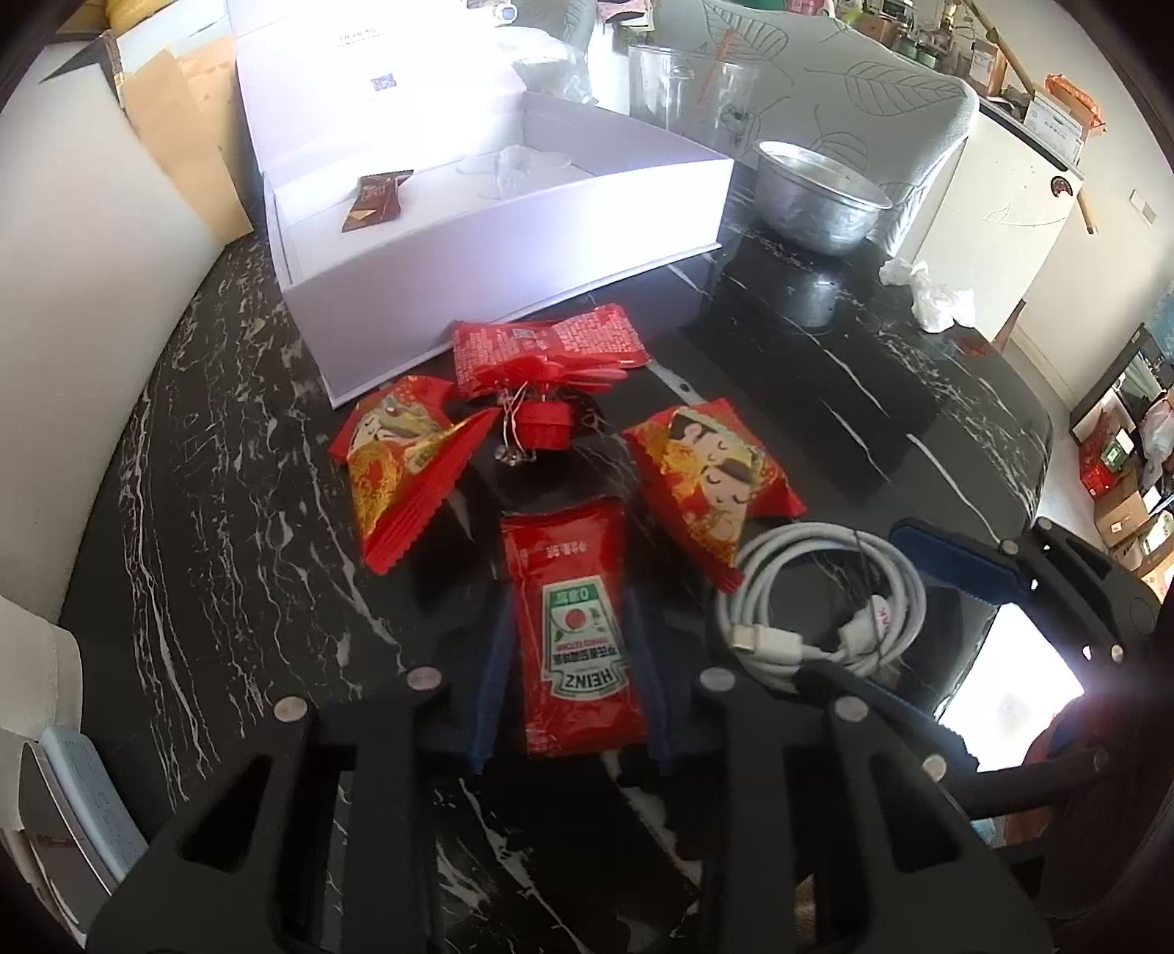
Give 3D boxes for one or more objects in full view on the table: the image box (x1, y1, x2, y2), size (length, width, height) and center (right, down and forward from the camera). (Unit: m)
1. red ketchup packet: [329, 375, 500, 574]; [0.059, 0.048, 0.039]; [-0.053, -0.005, 0.130] m
2. red ketchup packet: [624, 398, 806, 592]; [0.050, 0.047, 0.030]; [0.038, 0.004, 0.134] m

